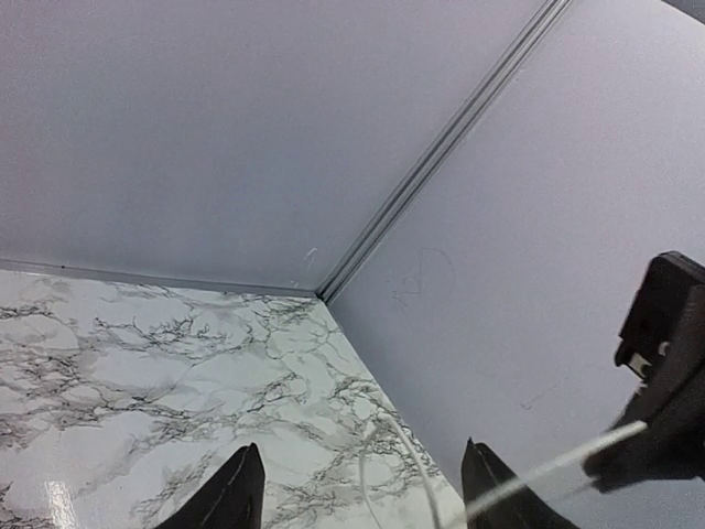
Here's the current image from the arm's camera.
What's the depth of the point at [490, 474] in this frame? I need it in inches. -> Depth: 3 in.
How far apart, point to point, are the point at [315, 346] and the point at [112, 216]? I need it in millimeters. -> I'd say 397 mm.
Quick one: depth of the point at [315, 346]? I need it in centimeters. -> Close to 65 cm.
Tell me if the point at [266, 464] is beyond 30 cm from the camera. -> yes
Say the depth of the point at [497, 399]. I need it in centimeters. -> It's roughly 59 cm from the lens.
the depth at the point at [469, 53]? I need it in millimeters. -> About 566 mm from the camera.
